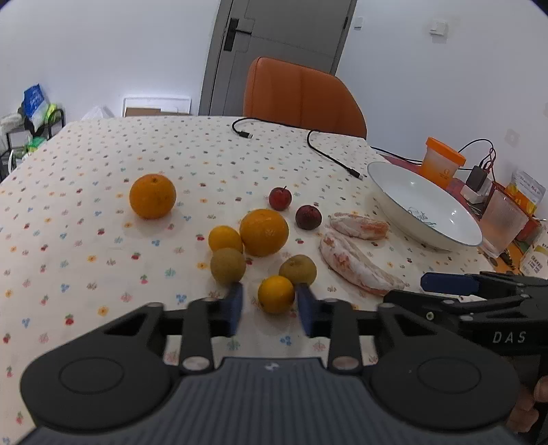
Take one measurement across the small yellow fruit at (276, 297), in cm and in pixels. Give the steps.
Actual size ≈ 2.5 cm
Edges: (276, 275), (276, 314)
Apparent size = 314 − 275 = 39 px
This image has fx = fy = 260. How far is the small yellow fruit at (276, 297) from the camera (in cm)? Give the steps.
Distance = focal length × actual size / apparent size = 260 × 2.5 / 39 = 16.7 cm
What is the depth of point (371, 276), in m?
0.192
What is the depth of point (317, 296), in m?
0.185
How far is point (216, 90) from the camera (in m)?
1.471
